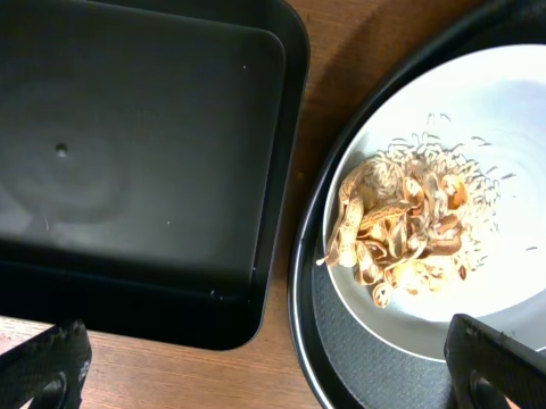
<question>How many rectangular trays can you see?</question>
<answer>There is one rectangular tray.</answer>
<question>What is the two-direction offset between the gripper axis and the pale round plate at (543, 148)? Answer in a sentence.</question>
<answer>To face the pale round plate at (543, 148) head-on, the hand should translate 15.3 centimeters right and 1.1 centimeters up.</answer>
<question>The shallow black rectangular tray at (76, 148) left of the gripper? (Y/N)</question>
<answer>Y.</answer>
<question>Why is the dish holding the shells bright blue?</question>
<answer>It isn't blue; it's white.</answer>
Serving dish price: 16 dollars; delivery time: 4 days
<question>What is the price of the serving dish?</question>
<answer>16 dollars</answer>
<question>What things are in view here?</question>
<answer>A black tray, a round white dish holding peanut shells and small pale grain-like bits, a round dark pan or tray under the dish, and a wooden surface, with dark gripper fingers at the bottom edge.</answer>
